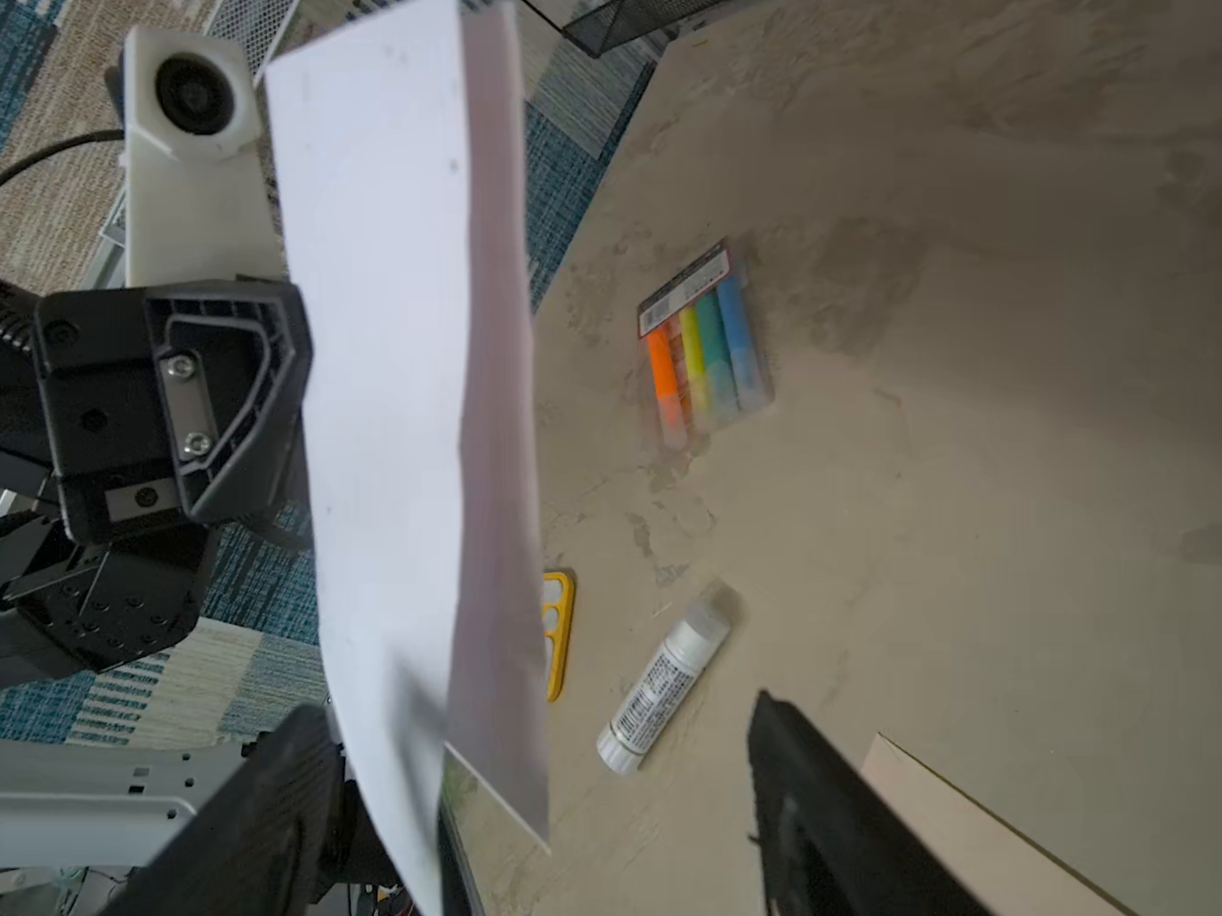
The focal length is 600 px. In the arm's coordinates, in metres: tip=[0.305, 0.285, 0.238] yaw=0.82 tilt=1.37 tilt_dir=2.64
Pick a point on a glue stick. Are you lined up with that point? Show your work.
Glue stick: at (685, 653)
Where the gripper would land if lowered vertically: (1069, 886)
Error right in the picture ~ -0.119 m
Error up in the picture ~ 0.106 m
Picture right, in the arm's axes = (cos(yaw), sin(yaw)) = (cos(0.82), sin(0.82)) = (0.682, 0.731)
Picture up, in the arm's axes = (-sin(yaw), cos(yaw)) = (-0.731, 0.682)
Move = error right * picture right + error up * picture up = -0.119 * (0.682, 0.731) + 0.106 * (-0.731, 0.682) = (-0.159, -0.015) m
Target = tip + move = (0.305, 0.285) + (-0.159, -0.015) = (0.146, 0.270) m
Length of the move = sqrt((-0.159)**2 + (-0.015)**2) = 0.160 m
Lined up (within 0.02 m)? 0.160 >= 0.02, so no
